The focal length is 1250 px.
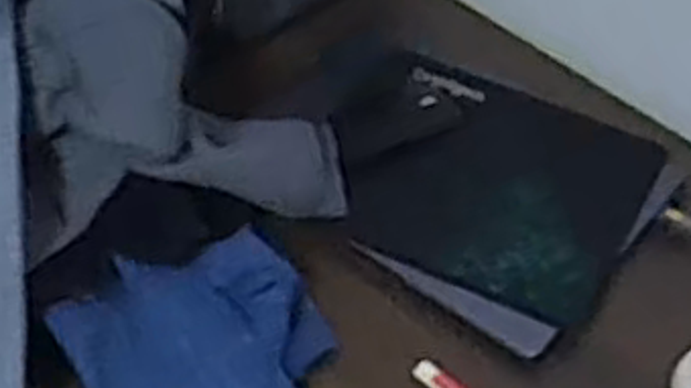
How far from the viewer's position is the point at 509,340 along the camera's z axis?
0.836 metres

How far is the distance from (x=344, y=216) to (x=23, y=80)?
0.787 ft

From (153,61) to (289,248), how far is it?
15.9 cm

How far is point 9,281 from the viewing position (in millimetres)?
774

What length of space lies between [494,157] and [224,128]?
20.1 centimetres

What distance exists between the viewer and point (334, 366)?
2.730 feet

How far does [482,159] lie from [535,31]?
25.1 centimetres

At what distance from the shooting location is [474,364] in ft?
2.720

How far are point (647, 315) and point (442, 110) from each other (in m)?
0.216

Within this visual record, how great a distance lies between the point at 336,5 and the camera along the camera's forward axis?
1.102 metres

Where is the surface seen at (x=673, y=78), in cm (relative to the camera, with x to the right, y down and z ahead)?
(28.2, -9.9, 105.9)

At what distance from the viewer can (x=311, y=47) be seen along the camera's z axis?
1038 mm

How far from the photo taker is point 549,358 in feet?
2.721

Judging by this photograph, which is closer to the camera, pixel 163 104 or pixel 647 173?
pixel 163 104

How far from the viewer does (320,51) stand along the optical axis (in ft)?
3.391

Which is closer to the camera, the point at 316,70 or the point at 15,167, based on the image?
the point at 15,167

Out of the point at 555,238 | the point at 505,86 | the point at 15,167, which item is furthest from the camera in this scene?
the point at 505,86

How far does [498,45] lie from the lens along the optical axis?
41.29 inches

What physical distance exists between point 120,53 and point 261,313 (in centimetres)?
19.6

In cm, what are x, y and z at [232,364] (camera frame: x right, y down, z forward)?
(-7.3, 11.1, 82.5)

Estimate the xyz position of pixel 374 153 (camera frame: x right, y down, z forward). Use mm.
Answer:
(22, -30, 921)

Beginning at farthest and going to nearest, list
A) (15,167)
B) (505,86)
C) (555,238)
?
(505,86) → (555,238) → (15,167)

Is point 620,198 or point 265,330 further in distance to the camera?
point 620,198
